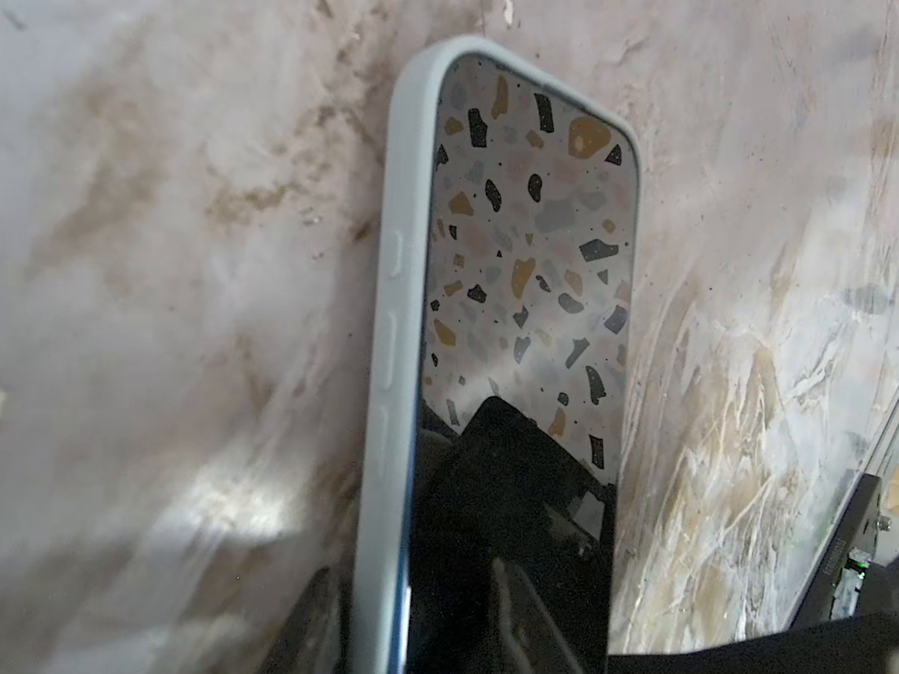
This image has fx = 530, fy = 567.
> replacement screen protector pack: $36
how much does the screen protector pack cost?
$36
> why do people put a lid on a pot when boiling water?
it traps the heat so the water boils faster.
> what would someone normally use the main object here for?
it's a phone, so it's normally used for calls, messages and going online.
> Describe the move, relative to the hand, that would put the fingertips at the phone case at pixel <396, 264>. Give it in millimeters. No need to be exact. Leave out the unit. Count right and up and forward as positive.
(-3, +53, +20)
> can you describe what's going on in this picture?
a phone in a pale blue-grey case is lying on a shiny, marbled surface with white, pink and brown tones. its glossy front shows a speckled pattern of black, grey and tan bits, with a big dark shape across the lower part. dark blurry gripper parts poke in at the bottom edge.
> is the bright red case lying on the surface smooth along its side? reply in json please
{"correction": "the case isn't bright red, it's pale blue-grey", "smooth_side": false, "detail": "there are raised button shapes along the side"}
